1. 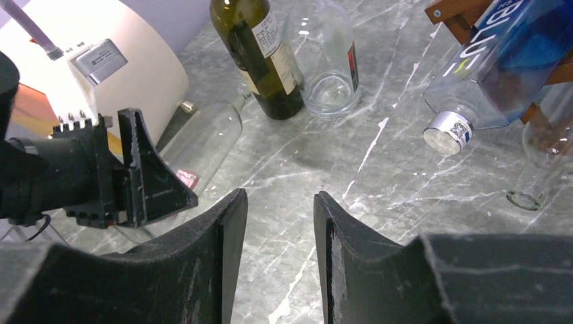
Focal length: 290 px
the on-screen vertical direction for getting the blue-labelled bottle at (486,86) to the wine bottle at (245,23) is up
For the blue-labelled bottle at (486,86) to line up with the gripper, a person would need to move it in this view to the left.
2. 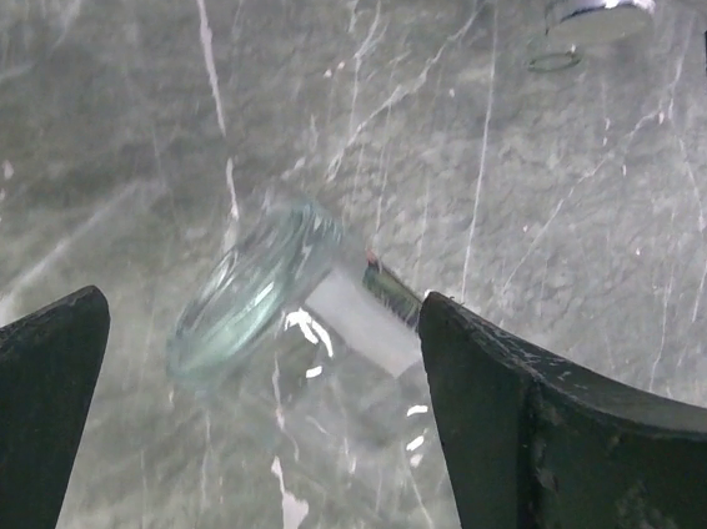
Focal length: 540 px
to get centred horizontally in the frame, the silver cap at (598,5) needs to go left.
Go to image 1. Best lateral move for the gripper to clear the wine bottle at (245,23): right.
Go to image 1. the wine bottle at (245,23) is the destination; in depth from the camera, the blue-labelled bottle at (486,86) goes farther
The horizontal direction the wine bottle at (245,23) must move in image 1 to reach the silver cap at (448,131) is right.
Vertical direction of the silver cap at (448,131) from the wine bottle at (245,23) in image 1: down
